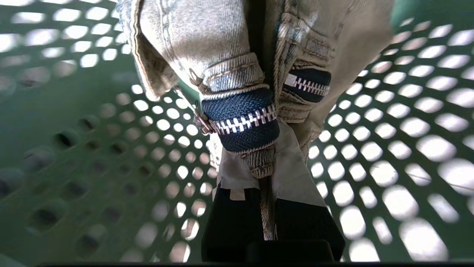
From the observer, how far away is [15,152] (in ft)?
0.671
